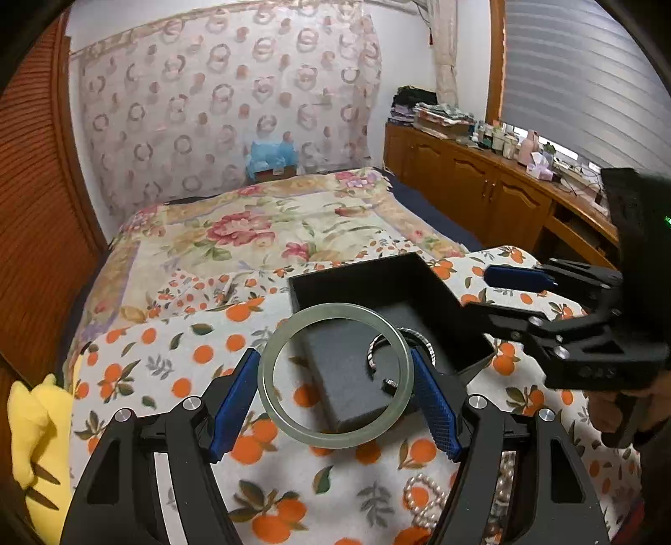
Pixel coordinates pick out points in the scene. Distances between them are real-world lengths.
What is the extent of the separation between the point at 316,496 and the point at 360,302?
0.181 metres

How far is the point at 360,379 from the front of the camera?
20.4 cm

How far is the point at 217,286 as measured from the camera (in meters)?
0.624

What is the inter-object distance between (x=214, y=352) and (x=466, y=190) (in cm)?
161.6

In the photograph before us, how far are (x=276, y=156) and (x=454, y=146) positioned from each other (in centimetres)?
125.3

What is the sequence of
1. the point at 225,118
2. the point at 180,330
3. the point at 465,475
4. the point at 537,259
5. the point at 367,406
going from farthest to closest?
1. the point at 225,118
2. the point at 537,259
3. the point at 180,330
4. the point at 367,406
5. the point at 465,475

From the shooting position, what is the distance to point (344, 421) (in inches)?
5.08

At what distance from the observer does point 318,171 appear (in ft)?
6.392

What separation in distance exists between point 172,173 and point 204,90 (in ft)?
2.164

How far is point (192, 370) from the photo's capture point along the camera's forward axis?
0.204 m

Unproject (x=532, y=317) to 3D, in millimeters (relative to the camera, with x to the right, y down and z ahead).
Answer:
(104, 17, 106)

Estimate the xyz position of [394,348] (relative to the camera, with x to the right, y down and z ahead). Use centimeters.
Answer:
(2.8, 3.0, 11.8)

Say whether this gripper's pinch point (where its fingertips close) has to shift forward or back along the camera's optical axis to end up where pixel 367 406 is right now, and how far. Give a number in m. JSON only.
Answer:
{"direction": "forward", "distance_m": 0.056}

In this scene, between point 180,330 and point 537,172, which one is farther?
point 537,172

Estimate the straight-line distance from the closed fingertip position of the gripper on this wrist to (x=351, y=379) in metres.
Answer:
0.087

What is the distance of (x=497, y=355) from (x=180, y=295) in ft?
2.327

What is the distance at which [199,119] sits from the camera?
1.349 meters

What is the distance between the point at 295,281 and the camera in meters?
0.214

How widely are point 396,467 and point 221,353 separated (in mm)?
182

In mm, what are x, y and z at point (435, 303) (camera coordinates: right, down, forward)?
(93, 17, 227)

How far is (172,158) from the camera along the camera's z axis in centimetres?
143.4

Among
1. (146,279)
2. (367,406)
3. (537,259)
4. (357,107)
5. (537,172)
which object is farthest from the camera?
(357,107)

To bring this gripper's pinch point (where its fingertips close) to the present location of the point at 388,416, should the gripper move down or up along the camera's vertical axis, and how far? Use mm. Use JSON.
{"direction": "down", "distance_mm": 21}

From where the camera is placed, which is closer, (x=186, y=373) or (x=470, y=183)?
(x=186, y=373)

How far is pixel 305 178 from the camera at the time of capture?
1.254 metres

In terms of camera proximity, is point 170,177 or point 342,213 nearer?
point 342,213

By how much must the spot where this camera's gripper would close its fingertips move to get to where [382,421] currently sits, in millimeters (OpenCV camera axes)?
(20, 23, -32)
